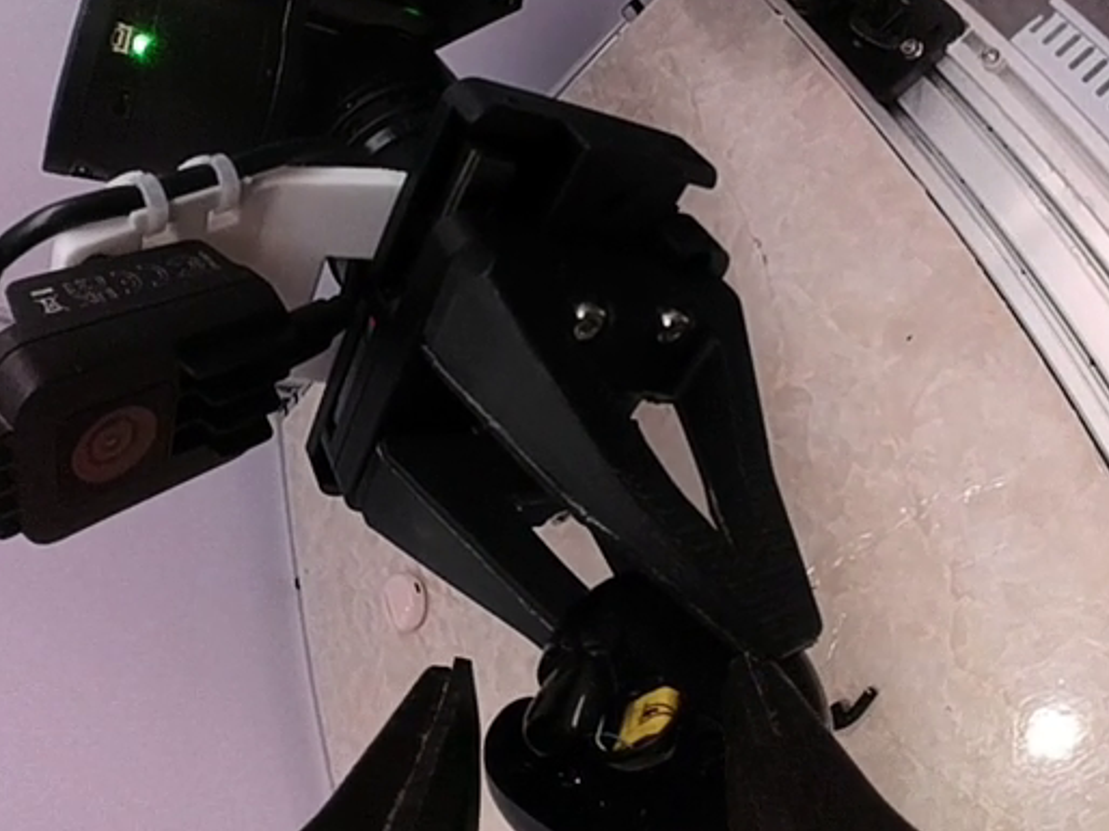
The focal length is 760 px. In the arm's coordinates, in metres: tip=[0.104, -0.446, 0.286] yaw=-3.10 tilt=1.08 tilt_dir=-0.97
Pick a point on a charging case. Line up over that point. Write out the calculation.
Charging case: at (620, 732)
Where the gripper would land: (617, 693)
Error right in the image ≈ 0.000 m
Error up in the image ≈ -0.006 m
Image right, in the arm's axes = (cos(yaw), sin(yaw)) = (cos(-3.10), sin(-3.10)) = (-0.999, -0.042)
Image up, in the arm's axes = (-sin(yaw), cos(yaw)) = (0.042, -0.999)
Move = error right · image right + error up · image up = 0.000 · (-0.999, -0.042) + (-0.006) · (0.042, -0.999) = (0.000, 0.006) m
New position = tip + move = (0.104, -0.446) + (0.000, 0.006) = (0.104, -0.440) m
Length of the move = √(0.000² + 0.006²) = 0.006 m
Already lined up (within 0.02 m)? 0.006 < 0.02, so yes
